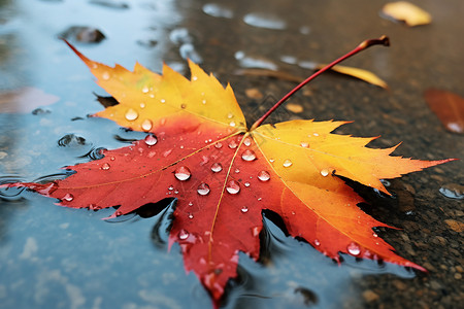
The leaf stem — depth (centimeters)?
That's 12.1 centimeters.

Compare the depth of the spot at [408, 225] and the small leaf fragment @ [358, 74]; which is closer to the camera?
The closer one is the spot at [408, 225].

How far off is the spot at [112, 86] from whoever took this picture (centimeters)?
Roughly 12.1 centimeters from the viewpoint.

